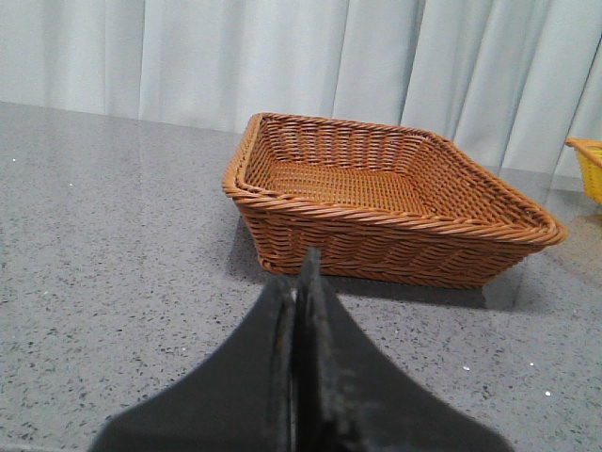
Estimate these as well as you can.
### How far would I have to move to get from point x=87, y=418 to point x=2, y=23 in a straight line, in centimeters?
74.2 centimeters

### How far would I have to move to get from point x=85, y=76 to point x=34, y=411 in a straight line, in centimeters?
67.0 centimeters

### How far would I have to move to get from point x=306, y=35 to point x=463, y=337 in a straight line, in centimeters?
55.8 centimeters

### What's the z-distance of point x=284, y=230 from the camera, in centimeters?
30.8 centimeters

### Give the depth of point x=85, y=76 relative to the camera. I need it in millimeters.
753 millimeters

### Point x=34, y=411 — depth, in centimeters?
20.1 centimeters

